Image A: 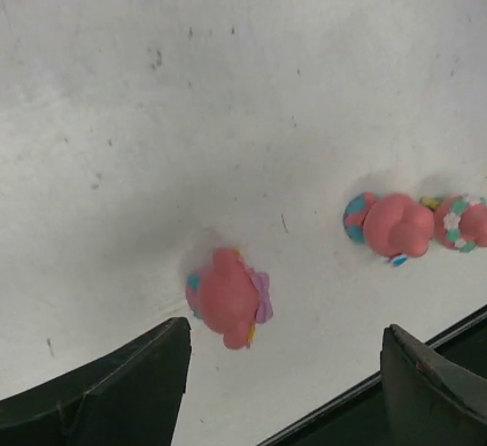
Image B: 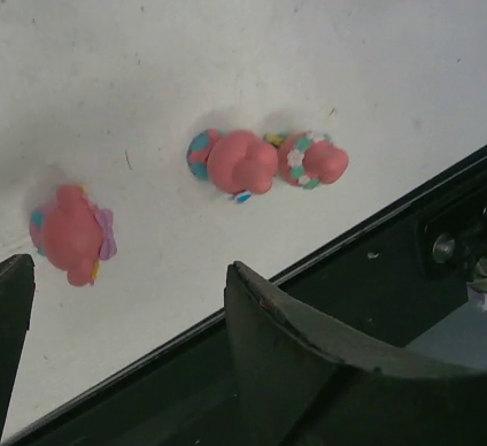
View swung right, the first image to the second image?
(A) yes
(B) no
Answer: A
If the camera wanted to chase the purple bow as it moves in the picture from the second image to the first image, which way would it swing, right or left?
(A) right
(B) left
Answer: A
